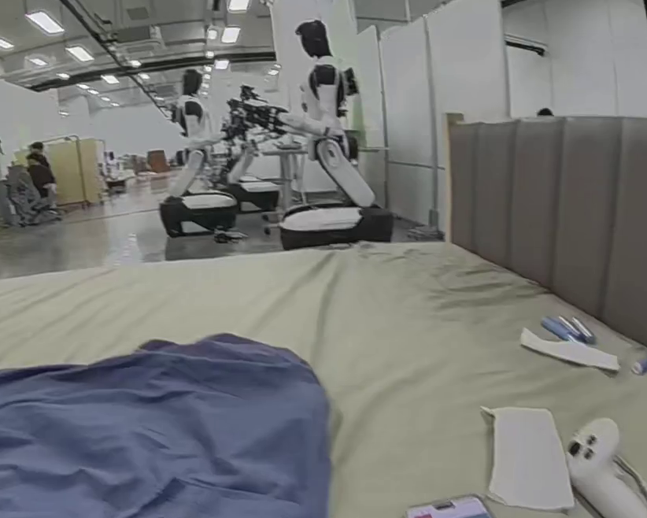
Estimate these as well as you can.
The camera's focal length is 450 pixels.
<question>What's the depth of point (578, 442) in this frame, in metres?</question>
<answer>Maybe 0.369 metres.</answer>
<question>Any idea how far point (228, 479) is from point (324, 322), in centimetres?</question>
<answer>I'd say 40.1 centimetres.</answer>
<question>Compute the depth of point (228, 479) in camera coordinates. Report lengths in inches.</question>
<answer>About 13.0 inches.</answer>
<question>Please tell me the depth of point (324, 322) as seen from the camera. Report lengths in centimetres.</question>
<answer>That's 71.7 centimetres.</answer>
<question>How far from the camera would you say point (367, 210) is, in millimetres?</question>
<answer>2875 millimetres, roughly.</answer>
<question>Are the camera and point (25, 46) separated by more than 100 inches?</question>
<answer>Yep</answer>
